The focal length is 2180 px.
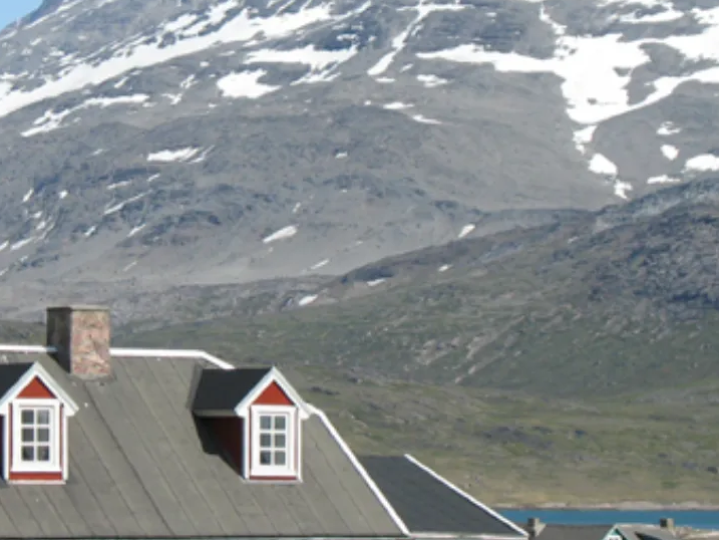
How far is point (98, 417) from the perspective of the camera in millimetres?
52410

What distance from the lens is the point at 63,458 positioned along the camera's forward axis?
49918mm

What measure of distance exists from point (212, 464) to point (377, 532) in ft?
14.2

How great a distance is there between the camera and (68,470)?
50127mm

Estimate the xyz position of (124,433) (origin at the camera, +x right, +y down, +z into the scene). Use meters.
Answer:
(-5.63, 3.93, 52.35)

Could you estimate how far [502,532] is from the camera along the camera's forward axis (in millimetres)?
57670

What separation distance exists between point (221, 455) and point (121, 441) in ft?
9.23

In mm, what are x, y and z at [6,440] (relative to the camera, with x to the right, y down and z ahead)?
(-8020, 3887, 49385)

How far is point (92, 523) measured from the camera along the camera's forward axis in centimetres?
4866

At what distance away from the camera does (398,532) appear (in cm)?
5393

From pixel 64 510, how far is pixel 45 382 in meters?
3.05

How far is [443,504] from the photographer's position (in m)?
58.1

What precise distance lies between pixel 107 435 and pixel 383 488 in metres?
9.25

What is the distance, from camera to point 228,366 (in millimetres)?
56756

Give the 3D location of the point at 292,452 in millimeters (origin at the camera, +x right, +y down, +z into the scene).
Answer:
(-1663, 4485, 54005)

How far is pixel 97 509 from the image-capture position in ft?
162
